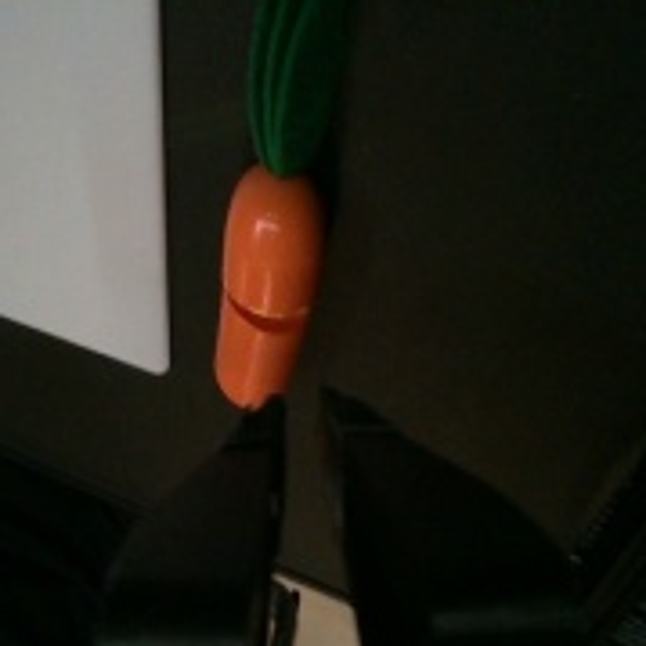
Out of the surface at [9, 265] and the surface at [409, 135], the one further from the camera is the surface at [9, 265].
Comparing the surface at [113, 182] with the surface at [12, 304], the nearer to the camera is the surface at [113, 182].
Behind the surface at [146, 644], at a greater camera distance, sits the surface at [135, 337], by 203 millimetres.
The surface at [211, 312] is at a depth of 258 millimetres.
The Euclidean distance from the surface at [409, 135] to the surface at [113, 182] measures 121 millimetres.
